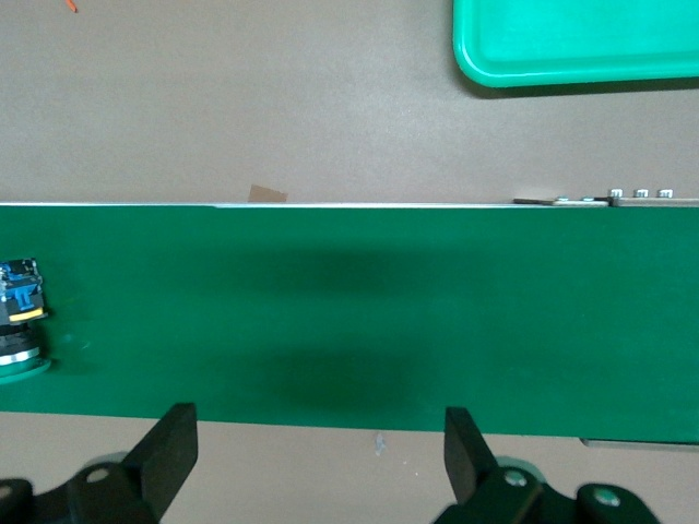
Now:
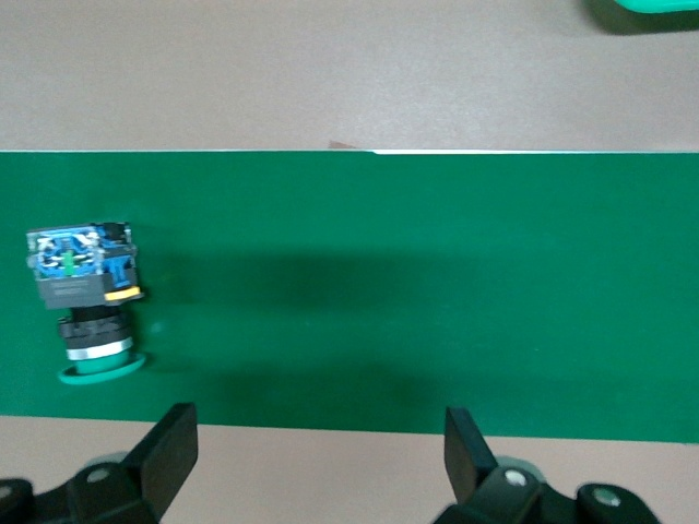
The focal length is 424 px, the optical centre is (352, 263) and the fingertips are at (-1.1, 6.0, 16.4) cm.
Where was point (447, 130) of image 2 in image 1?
[347, 175]
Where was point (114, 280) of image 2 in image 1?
[19, 304]
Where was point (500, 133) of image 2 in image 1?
[392, 178]
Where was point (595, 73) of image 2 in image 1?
[465, 129]
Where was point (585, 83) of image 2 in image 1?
[458, 137]
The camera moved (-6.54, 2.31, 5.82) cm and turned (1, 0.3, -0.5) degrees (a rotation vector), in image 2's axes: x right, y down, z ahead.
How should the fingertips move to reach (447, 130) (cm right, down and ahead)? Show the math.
Same point in image 1: (347, 175)
Lens distortion: small
Without the rotation = (347, 175) rotated by (-1, -0.3, 0.5) degrees = (346, 183)
Shift in x = 346 - 447 = -101 px
Pixels from centre = 346 - 352 = -6 px
Depth = (focal length * move right - pixels from centre * move ahead) / shift = (424 * (-6.54) - (-6) * 5.82) / (-101) = (-2772.96 - (-34.92)) / (-101) = -2738.04 / (-101) = 27.1 cm
Right of the camera = (x - centre x) * depth / focal length = (447 - 352) * 27.1 / 424 = 6.1 cm
Down from the camera = (y - centre y) * depth / focal length = (130 - 263) * 27.1 / 424 = -8.5 cm
From the fingertips = (right, down, depth) - fingertips = (6.1, -8.5, 27.1) - (-1.1, 6.0, 16.4) = (7.2, -14.5, 10.7) cm
Between the fingers? no
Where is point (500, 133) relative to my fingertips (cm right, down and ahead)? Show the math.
Same point in image 1: (392, 178)
Lens distortion: small
Without the rotation = (392, 178) rotated by (-1, -0.3, 0.5) degrees = (390, 186)
Shift in x = 390 - 500 = -110 px
Pixels from centre = 390 - 352 = 38 px
Depth = (focal length * move right - pixels from centre * move ahead) / shift = (424 * (-6.54) - 38 * 5.82) / (-110) = (-2772.96 - 221.16) / (-110) = -2994.12 / (-110) = 27.2 cm
Right of the camera = (x - centre x) * depth / focal length = (500 - 352) * 27.2 / 424 = 9.5 cm
Down from the camera = (y - centre y) * depth / focal length = (133 - 263) * 27.2 / 424 = -8.3 cm
From the fingertips = (right, down, depth) - fingertips = (9.5, -8.3, 27.2) - (-1.1, 6.0, 16.4) = (10.6, -14.3, 10.8) cm
Between the fingers? no
